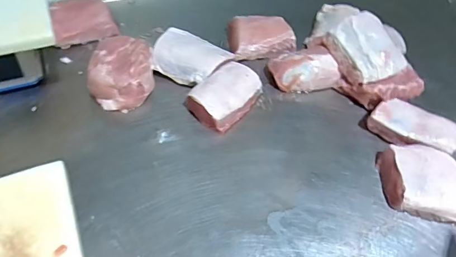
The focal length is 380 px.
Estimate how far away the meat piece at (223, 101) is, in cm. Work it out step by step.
Opposite edges: (199, 121), (251, 69)
True size ≈ 16.2 cm
Size in pixels = √((251 − 199)² + (121 − 69)²) = 74 px
Depth = focal length × true size / size in pixels = 380 × 16.2 / 74 = 83.2 cm
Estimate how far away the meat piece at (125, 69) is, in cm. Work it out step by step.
Opposite edges: (125, 35), (125, 112)
True size ≈ 17.3 cm
Size in pixels = 112 − 35 = 77 px
Depth = focal length × true size / size in pixels = 380 × 17.3 / 77 = 85.4 cm
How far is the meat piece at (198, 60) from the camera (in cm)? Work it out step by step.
Opposite edges: (152, 60), (234, 55)
True size ≈ 19.3 cm
Size in pixels = √((234 − 152)² + (60 − 55)²) = 82 px
Depth = focal length × true size / size in pixels = 380 × 19.3 / 82 = 89.4 cm
